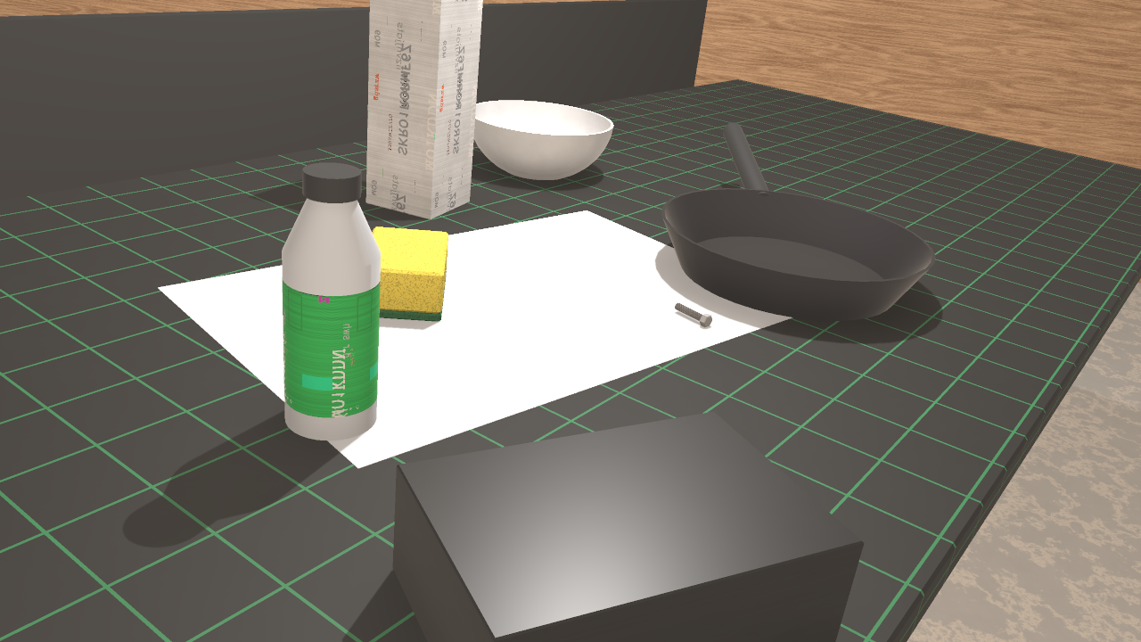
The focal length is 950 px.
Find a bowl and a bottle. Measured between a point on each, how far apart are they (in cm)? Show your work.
Bowl: at (538, 147), depth: about 99.7 cm
Bottle: at (331, 309), depth: about 50.0 cm
Gap in the image plane: about 20.0 cm
Depth gap = 99.7 - 50.0 = 49.7 cm
Total distance = sqrt(gap in the image plane^2 + depth gap^2) = sqrt(20.0^2 + 49.7^2) = 53.6 cm
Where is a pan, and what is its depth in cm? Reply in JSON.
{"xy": [792, 248], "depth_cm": 92.0}
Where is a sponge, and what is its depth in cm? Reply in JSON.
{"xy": [412, 273], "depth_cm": 67.4}
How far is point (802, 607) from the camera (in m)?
0.403
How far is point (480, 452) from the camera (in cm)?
43.3
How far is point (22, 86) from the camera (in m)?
0.899
